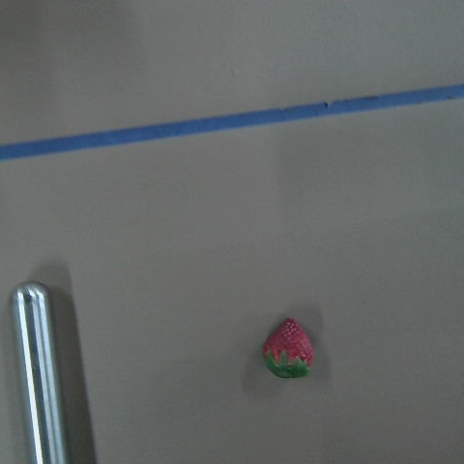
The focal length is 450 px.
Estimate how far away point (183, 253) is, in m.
0.293
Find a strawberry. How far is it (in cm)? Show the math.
Location: (286, 348)
Endpoints: (272, 334), (308, 371)
Size in the image = sqrt((308 - 272)**2 + (371 - 334)**2) = 52 px
Physical size ~ 3.1 cm
Depth = focal length * physical size / size in the image = 450 * 3.1 / 52 = 26.8 cm
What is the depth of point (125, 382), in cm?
28.9
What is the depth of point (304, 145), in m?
0.301
